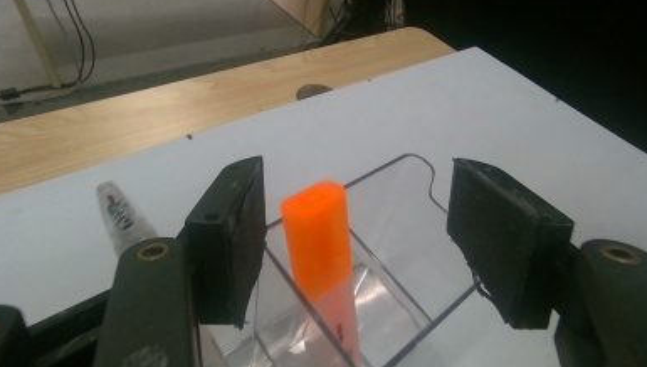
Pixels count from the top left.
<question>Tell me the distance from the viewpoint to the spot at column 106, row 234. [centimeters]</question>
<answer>22.9 centimeters</answer>
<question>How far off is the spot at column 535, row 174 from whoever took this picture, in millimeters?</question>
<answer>337 millimeters</answer>
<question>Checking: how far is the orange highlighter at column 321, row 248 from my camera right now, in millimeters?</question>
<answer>131 millimeters</answer>
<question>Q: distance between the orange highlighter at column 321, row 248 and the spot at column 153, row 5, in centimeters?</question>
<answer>212.7 centimeters</answer>
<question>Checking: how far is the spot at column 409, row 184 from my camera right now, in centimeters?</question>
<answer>17.7 centimeters</answer>
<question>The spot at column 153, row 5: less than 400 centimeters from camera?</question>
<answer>yes</answer>
